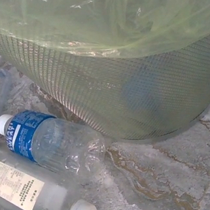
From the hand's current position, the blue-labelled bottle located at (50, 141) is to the left.
